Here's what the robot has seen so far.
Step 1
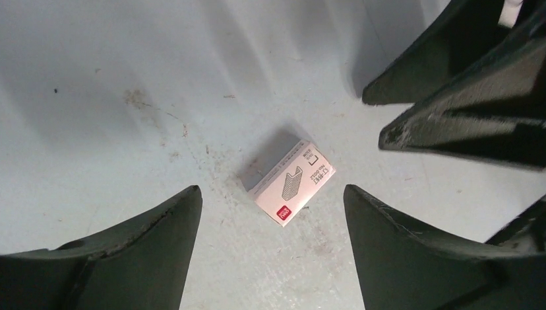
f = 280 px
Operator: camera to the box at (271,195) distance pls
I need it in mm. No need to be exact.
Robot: 186 millimeters.
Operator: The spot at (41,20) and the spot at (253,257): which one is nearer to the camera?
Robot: The spot at (41,20).
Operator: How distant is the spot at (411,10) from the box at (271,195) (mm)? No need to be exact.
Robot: 177 millimeters.
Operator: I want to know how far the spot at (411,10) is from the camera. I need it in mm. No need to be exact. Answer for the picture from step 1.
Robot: 215 millimeters.
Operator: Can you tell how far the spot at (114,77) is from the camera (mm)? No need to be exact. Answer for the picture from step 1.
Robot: 164 millimeters.
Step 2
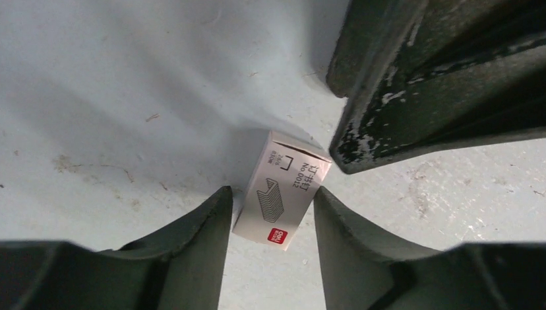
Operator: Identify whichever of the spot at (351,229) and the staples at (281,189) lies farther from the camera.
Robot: The staples at (281,189).
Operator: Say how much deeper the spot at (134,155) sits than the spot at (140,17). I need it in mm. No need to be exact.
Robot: 24 millimeters.
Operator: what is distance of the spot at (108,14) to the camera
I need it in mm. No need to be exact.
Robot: 122 millimeters.
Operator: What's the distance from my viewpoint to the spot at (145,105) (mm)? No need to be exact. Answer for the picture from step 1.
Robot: 171 millimeters.
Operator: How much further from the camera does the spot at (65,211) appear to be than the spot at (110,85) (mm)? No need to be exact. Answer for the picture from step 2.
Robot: 26 millimeters.
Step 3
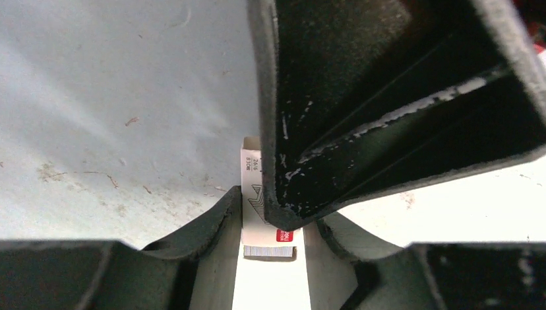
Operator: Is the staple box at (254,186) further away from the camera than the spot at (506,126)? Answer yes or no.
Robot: Yes.
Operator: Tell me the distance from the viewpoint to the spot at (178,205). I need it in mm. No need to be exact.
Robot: 156 millimeters.
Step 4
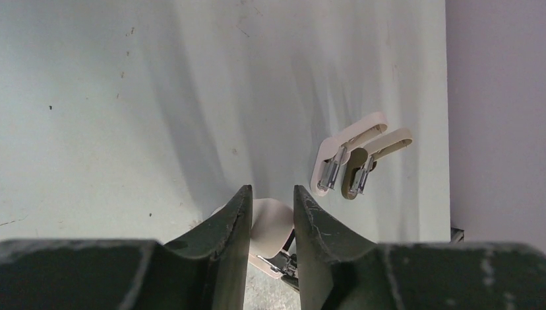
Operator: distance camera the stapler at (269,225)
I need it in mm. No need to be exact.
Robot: 147 millimeters.
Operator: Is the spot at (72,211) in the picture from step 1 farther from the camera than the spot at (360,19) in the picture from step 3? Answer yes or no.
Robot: Yes.
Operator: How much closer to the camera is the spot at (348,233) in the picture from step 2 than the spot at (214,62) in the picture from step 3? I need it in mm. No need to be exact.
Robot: 47 millimeters.
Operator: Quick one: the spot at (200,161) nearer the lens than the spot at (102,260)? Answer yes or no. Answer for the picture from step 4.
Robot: No.
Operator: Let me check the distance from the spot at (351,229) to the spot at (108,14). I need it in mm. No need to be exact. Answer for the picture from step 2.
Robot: 131 millimeters.
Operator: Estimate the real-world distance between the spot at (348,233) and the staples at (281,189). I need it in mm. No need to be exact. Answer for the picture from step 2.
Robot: 53 millimeters.
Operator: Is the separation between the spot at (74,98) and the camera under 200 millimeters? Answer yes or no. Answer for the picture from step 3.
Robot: Yes.
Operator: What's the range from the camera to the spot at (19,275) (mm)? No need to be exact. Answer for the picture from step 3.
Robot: 32 millimeters.
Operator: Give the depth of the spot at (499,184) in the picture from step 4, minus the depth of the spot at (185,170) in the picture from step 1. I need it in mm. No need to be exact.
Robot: 439 millimeters.
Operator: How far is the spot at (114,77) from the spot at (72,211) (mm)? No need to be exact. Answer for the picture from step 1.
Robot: 83 millimeters.
